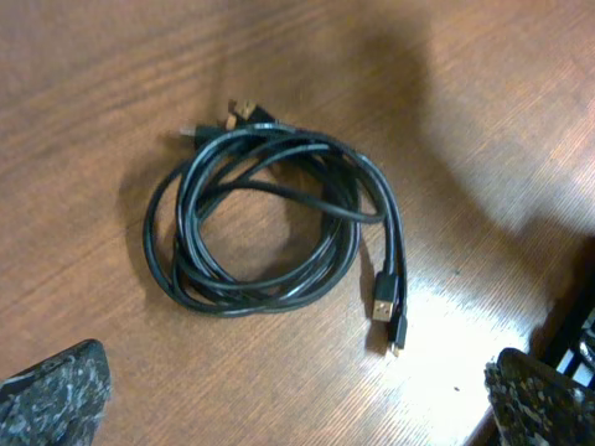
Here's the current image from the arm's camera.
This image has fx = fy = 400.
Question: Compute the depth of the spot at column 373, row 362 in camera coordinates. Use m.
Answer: 0.263 meters.

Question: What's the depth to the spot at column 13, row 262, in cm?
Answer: 22.6 centimeters.

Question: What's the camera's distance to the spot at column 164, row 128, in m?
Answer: 0.273 meters.

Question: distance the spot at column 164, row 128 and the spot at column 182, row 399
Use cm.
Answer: 17.2 centimeters.

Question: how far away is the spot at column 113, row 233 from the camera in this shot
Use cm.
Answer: 24.4 centimeters.

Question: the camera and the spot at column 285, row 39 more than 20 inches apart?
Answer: No.

